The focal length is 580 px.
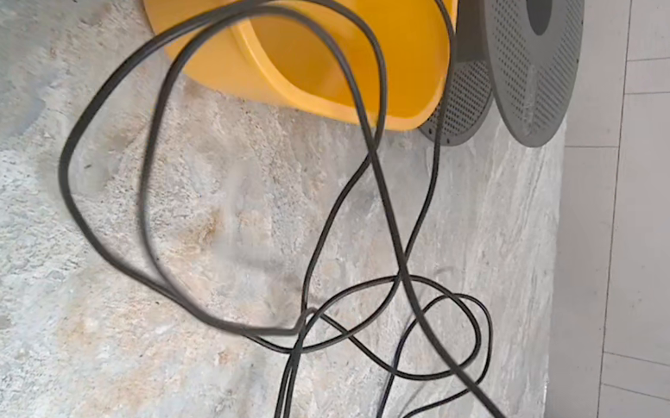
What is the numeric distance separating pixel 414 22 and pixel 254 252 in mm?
148

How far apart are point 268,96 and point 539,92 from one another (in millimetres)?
258

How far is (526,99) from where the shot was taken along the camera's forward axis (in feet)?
1.299

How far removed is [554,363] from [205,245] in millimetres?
645

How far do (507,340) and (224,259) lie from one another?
0.404m

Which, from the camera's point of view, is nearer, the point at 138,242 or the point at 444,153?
the point at 138,242

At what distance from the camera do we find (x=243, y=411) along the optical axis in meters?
0.295

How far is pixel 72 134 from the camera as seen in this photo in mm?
210

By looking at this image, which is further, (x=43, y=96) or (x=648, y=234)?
(x=648, y=234)

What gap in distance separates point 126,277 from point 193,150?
60 mm

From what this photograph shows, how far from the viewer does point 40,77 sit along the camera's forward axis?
199mm

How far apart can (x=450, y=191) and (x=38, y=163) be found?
0.332 meters

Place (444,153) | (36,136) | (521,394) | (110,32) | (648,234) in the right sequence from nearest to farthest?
(36,136)
(110,32)
(444,153)
(521,394)
(648,234)

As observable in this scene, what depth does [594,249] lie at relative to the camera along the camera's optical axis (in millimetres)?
757

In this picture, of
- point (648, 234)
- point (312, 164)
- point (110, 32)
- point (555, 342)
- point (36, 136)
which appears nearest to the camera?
point (36, 136)

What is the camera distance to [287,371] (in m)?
0.319

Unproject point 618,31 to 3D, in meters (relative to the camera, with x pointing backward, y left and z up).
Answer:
(-0.737, -0.345, 0.204)

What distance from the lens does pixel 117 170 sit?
22.7 cm

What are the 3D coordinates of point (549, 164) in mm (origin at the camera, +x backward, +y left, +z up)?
(-664, -236, 46)

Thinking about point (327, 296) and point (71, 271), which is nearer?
point (71, 271)

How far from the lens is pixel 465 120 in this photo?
0.471m

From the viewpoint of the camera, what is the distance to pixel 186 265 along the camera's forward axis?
25.8 centimetres

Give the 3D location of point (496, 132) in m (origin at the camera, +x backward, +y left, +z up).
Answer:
(-0.536, -0.144, 0.064)
